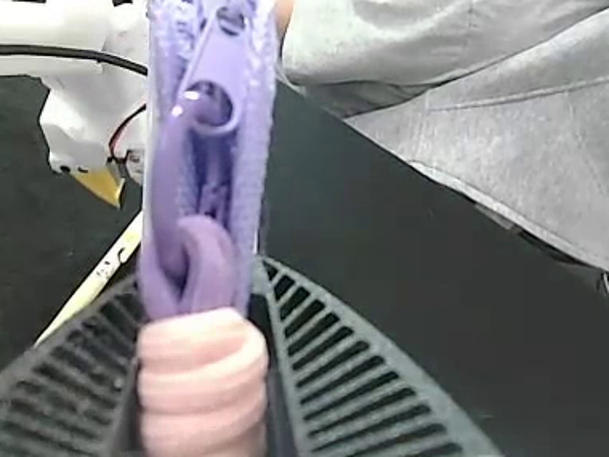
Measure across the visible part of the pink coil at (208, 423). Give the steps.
Actual size ~ 1.8 cm
Opposite edges: (141, 423), (263, 423)
Apparent size = 263 - 141 = 122 px
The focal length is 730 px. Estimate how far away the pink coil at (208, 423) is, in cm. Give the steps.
Depth = focal length * actual size / apparent size = 730 * 1.8 / 122 = 10.8 cm
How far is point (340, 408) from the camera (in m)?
0.10
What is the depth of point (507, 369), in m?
0.46
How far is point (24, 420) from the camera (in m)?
0.10
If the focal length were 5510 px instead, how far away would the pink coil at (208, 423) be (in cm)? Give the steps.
Depth = focal length * actual size / apparent size = 5510 * 1.8 / 122 = 81.3 cm
